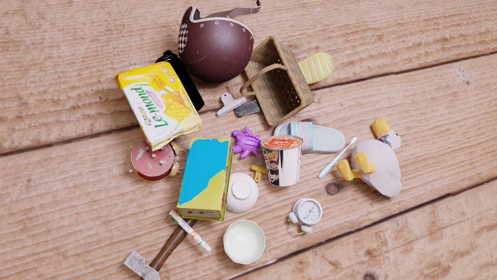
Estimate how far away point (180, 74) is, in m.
1.04
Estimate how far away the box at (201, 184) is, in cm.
97.9
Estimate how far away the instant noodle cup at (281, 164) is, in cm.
104.1
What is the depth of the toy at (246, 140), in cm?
108.1
